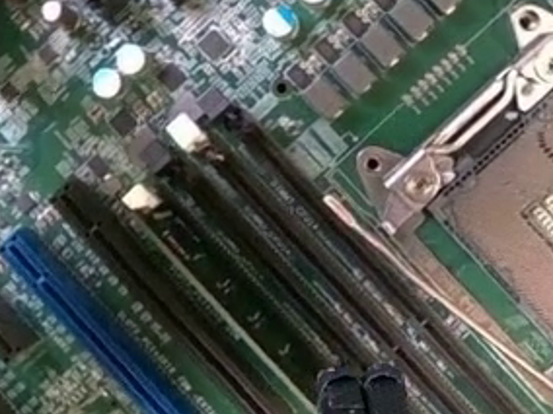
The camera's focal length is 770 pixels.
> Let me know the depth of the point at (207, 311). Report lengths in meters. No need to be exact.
Around 0.22 m
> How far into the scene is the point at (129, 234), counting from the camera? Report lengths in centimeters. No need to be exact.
Around 22 cm
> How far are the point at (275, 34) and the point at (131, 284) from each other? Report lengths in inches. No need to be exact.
Around 3 in
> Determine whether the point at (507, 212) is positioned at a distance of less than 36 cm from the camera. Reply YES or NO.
YES
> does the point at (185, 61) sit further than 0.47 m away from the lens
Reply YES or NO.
NO
